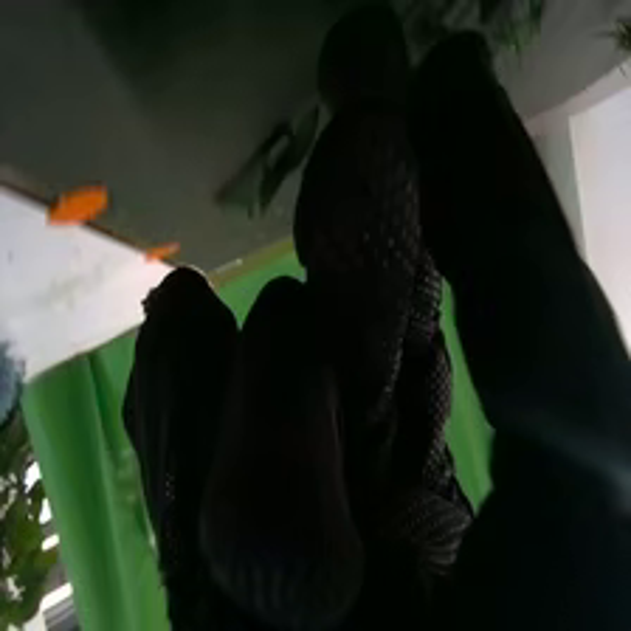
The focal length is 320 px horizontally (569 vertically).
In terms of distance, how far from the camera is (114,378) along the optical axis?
125.1 cm

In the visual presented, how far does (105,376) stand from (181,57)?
1429 millimetres

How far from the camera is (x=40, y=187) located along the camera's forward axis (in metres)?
0.09

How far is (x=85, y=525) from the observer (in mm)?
1215

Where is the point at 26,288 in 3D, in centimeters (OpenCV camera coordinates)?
(-13.4, -0.6, 14.5)

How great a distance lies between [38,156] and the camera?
0.08m

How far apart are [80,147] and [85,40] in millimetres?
29

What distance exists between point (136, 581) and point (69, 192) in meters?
1.46

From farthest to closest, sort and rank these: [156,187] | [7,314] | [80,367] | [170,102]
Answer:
[80,367] → [7,314] → [156,187] → [170,102]

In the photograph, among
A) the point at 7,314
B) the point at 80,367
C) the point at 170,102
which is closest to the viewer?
the point at 170,102

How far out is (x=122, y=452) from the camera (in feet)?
4.09

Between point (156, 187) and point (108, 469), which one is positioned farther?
point (108, 469)

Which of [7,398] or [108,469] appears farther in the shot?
[108,469]

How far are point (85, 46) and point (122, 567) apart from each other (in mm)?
1509

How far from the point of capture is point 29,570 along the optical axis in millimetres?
2097

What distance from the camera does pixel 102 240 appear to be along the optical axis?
138 millimetres

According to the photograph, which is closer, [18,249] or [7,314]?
[18,249]

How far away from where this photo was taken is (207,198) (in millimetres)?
148

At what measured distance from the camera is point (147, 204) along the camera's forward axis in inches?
4.98

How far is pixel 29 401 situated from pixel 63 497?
235 millimetres

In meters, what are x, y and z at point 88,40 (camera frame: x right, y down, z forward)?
(-0.045, -0.030, 0.062)

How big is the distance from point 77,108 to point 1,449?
9.470ft

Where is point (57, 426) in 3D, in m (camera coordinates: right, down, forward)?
(-0.985, 0.241, 1.191)
